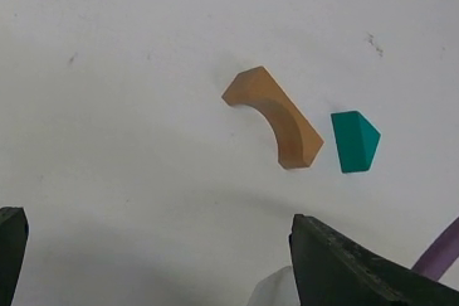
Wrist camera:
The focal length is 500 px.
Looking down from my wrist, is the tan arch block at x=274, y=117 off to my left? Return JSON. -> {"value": false}
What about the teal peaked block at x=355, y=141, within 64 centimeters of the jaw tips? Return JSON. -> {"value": true}
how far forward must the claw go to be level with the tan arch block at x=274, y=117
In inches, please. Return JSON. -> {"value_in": 6.6}
